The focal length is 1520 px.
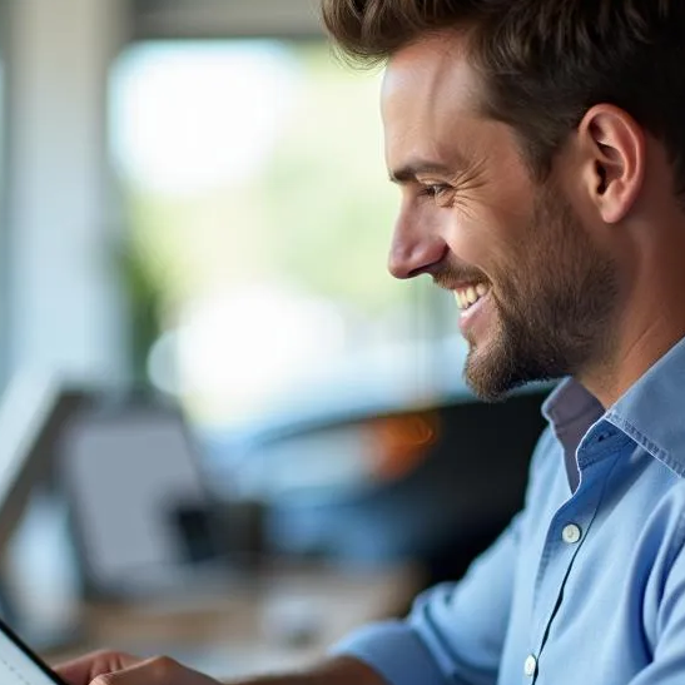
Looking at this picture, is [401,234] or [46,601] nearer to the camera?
[401,234]

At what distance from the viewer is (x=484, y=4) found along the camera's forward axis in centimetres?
121

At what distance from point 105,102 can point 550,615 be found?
493 cm

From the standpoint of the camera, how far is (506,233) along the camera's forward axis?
47.3 inches

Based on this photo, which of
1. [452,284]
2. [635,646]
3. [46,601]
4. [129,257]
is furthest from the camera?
[129,257]

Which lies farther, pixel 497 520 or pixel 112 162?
pixel 112 162

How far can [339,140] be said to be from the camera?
21.4 feet

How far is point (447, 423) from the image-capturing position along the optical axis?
3.42m

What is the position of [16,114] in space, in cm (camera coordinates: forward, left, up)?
(595, 127, 89)

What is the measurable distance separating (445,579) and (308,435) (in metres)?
0.56

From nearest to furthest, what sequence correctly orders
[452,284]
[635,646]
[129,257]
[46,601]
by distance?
[635,646], [452,284], [46,601], [129,257]

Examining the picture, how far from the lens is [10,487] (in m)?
2.73

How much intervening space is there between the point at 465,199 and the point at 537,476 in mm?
356

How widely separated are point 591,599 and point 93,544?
2.10 metres

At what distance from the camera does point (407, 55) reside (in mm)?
1256

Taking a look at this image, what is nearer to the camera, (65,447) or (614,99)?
(614,99)

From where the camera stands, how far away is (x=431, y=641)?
154cm

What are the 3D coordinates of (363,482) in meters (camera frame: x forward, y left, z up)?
(3.45, -0.05, -0.32)

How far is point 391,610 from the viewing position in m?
2.88

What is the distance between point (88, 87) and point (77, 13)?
278mm

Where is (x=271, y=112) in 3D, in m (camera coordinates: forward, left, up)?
(6.36, 0.30, 0.96)

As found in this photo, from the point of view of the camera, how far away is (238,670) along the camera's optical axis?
214cm

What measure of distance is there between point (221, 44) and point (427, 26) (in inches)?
199
